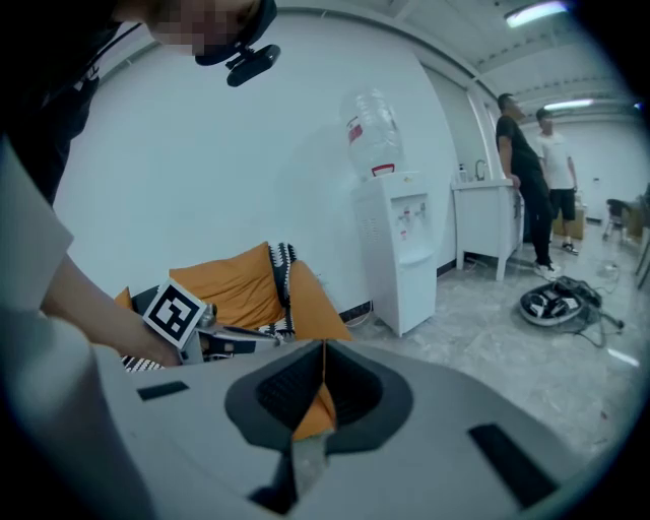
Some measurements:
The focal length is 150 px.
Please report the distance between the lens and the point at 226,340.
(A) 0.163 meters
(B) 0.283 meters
A
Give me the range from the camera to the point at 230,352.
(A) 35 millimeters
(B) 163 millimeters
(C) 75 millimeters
B
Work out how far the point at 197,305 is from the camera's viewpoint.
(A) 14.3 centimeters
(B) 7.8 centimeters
A
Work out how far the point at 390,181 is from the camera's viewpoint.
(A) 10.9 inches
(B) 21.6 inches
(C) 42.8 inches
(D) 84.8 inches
B
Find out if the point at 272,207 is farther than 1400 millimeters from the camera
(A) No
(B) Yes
A
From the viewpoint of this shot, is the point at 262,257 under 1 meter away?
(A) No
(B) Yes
B
